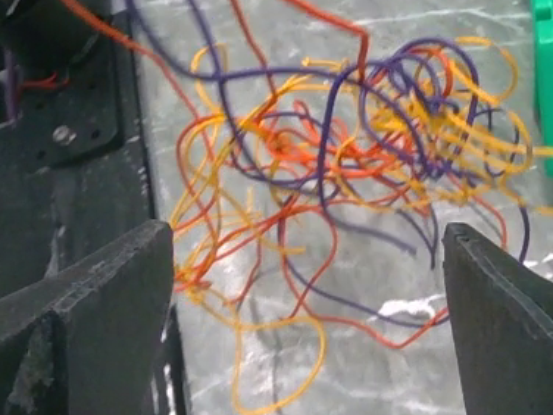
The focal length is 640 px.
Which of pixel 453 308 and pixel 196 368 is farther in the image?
pixel 196 368

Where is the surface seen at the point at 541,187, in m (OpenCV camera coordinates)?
(0.139, -0.010, 0.324)

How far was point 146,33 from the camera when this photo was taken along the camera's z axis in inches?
17.91

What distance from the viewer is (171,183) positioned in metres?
0.400

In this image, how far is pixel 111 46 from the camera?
17.73 inches

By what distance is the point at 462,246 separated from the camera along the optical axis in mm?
128

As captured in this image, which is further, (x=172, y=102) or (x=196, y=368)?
(x=172, y=102)

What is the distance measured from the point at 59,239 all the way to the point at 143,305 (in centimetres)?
29.5

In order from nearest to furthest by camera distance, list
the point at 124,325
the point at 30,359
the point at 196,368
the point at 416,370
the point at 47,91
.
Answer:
the point at 30,359
the point at 124,325
the point at 416,370
the point at 196,368
the point at 47,91

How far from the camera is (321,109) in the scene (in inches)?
15.09

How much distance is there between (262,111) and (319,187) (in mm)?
68

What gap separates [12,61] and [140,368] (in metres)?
0.386

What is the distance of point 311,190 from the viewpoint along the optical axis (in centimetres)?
36.6

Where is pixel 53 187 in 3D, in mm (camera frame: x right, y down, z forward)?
(-142, -14, 422)

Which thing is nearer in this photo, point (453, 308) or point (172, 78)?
point (453, 308)

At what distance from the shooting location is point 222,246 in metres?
0.372

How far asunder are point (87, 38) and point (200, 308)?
20.9 cm

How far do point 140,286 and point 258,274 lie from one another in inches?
9.07

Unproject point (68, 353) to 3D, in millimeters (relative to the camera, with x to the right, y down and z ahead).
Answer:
(-30, 21, 96)

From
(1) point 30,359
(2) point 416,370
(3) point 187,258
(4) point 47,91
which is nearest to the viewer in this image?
(1) point 30,359

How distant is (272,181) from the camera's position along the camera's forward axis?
1.202 ft

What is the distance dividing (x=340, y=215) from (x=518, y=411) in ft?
0.870

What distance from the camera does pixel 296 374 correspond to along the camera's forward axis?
0.330 metres
